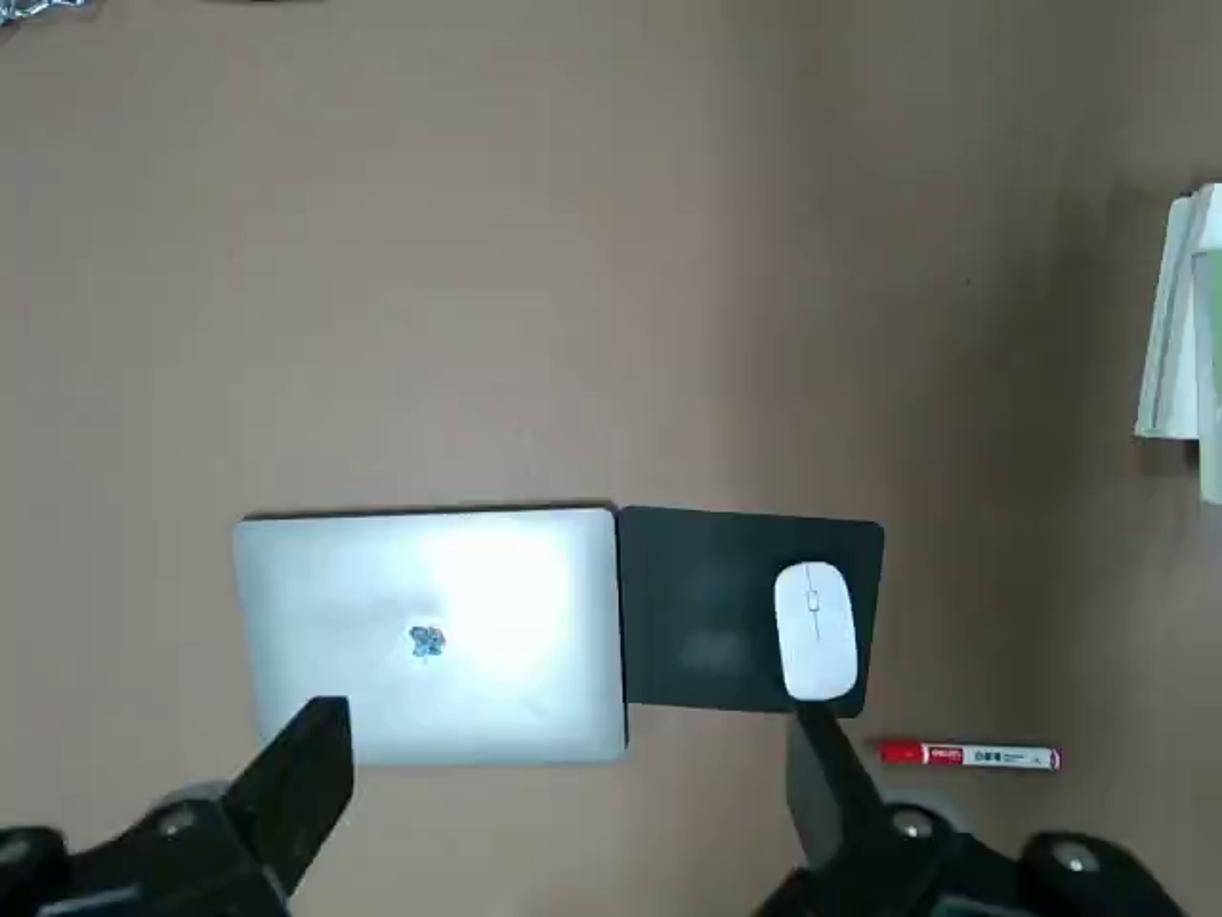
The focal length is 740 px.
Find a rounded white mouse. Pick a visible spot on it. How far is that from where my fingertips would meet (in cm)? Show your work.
Where the fingertips would meet: pixel (575, 709), depth ≈ 15.6 cm
Rounded white mouse: pixel (816, 631), depth ≈ 56.5 cm
Forward = object depth − fingertip depth = 56.5 − 15.6 = 40.9 cm
Right of the fingertips ≈ 16.2 cm
Down from the fingertips ≈ 7.3 cm
Distance = √(forward² + right² + down²) = √(40.9² + 16.2² + 7.3²) = 44.6 cm
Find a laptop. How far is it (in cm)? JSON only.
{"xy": [434, 639], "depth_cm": 59.3}
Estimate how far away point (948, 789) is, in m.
0.61
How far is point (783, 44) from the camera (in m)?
0.53
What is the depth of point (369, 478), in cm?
58.7
